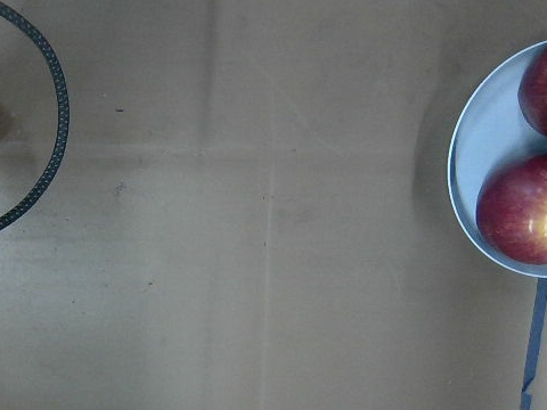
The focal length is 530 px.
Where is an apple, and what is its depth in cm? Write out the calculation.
Pixel: (533, 202)
Edge pixels: (532, 157), (532, 263)
Span in the image = 263 - 157 = 106 px
True span ≈ 7.5 cm
Distance from the camera = focal length · true span / span in the image = 530 · 7.5 / 106 = 37.5 cm
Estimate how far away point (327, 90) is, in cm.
40.9
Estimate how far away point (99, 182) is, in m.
0.422
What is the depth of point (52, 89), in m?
0.408
